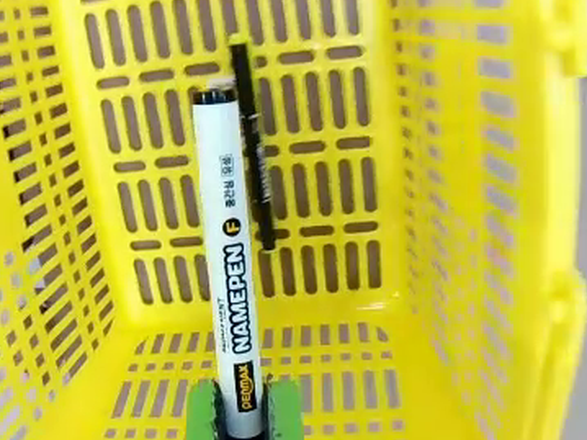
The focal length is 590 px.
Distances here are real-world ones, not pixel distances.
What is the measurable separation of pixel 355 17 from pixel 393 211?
0.391 ft

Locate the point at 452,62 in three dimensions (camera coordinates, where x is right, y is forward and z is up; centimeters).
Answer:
(6.7, 23.5, 6.5)

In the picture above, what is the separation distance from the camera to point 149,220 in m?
0.370

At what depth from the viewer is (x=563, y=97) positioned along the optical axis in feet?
0.524

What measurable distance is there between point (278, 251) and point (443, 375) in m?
0.132

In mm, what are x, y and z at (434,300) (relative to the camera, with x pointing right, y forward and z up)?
(77, 313, -43)

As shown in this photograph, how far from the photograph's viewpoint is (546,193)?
0.173 m

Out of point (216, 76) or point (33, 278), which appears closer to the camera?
point (33, 278)

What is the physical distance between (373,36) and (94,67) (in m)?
0.166

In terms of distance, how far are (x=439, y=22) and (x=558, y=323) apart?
133 mm

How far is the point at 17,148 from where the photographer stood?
0.281 meters

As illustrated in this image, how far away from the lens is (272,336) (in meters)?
0.368

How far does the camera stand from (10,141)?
270mm

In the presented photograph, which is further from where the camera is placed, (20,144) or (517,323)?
(20,144)

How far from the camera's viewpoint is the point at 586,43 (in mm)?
145

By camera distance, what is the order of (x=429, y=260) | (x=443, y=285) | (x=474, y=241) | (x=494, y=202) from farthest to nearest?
(x=429, y=260) > (x=443, y=285) > (x=474, y=241) > (x=494, y=202)

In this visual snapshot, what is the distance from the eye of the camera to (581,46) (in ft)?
0.478

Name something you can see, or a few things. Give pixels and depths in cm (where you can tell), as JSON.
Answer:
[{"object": "white-and-black marker", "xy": [231, 285], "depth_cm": 12.5}, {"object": "slim black pen", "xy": [255, 154]}]
